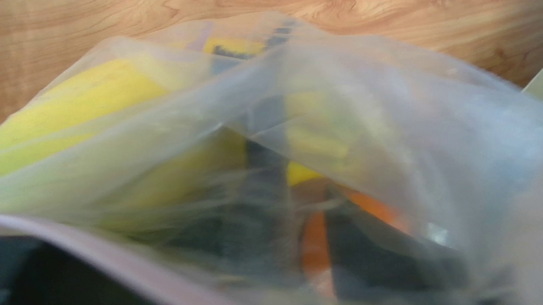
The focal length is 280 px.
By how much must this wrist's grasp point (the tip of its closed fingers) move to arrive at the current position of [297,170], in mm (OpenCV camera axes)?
(18, -7, 70)

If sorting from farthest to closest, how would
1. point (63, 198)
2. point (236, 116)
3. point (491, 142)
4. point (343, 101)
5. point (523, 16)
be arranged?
point (523, 16), point (491, 142), point (343, 101), point (236, 116), point (63, 198)

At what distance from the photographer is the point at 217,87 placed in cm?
19.7

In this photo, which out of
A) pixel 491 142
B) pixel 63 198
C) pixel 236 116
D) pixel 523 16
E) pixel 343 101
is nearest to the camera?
pixel 63 198

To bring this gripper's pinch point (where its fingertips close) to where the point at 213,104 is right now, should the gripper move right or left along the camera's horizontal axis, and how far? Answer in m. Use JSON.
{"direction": "left", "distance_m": 0.044}

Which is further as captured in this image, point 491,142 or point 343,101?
point 491,142

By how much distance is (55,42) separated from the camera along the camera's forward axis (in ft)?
0.505

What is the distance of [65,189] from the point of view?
163 millimetres

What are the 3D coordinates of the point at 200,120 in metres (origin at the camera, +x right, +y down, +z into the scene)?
(-0.053, -0.024, 0.196)

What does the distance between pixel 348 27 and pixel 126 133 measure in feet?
0.598

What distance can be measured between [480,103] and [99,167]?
33.2cm

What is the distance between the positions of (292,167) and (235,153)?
4.7 centimetres

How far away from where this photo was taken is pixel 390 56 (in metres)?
0.239

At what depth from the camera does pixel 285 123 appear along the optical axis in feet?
0.718

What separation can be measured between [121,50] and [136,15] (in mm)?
23

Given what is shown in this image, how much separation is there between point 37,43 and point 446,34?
1.024 ft

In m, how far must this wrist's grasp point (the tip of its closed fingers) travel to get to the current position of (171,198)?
0.077

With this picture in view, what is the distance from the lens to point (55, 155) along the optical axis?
166 millimetres

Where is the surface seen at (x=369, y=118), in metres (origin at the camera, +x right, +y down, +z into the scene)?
(0.082, -0.032, 0.240)

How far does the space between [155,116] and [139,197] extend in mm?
55

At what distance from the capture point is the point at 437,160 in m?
0.254

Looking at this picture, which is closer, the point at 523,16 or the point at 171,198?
the point at 171,198

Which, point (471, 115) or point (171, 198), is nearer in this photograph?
point (171, 198)

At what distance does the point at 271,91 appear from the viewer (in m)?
0.213

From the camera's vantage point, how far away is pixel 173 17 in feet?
0.569

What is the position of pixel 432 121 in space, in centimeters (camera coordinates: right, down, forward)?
(14.9, -3.2, 25.9)
